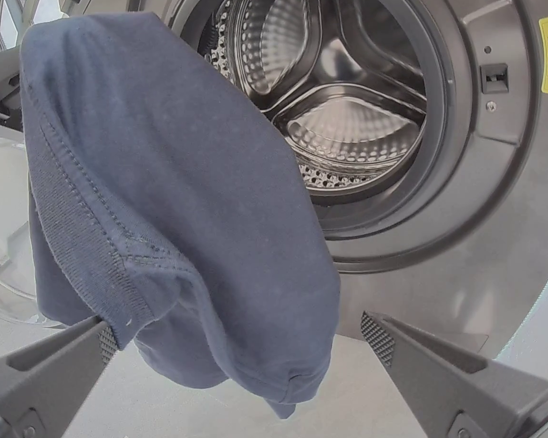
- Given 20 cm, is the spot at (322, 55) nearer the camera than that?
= No
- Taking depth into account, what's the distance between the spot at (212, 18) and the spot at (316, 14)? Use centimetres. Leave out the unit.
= 24.1
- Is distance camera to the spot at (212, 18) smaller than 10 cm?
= No
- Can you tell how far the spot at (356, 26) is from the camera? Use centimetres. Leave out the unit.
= 34.6
